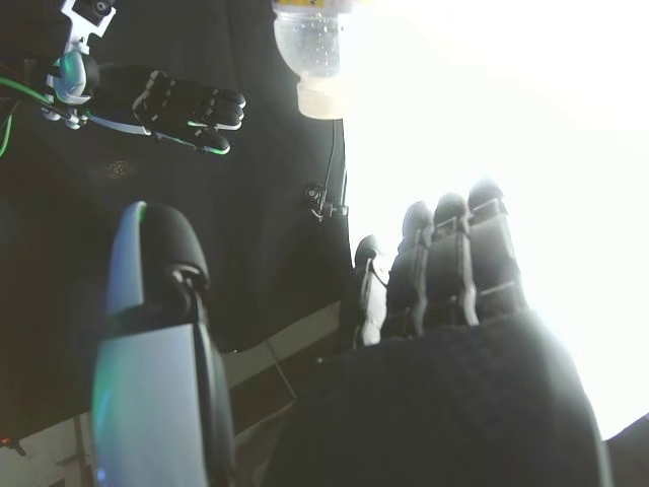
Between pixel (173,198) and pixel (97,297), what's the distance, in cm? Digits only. 30.0
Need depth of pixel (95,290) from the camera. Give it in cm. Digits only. 66.5
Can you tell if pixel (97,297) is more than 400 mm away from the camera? yes
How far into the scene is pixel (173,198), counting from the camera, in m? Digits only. 0.615
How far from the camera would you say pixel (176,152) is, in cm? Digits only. 56.4
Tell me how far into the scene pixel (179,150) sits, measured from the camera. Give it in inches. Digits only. 22.3
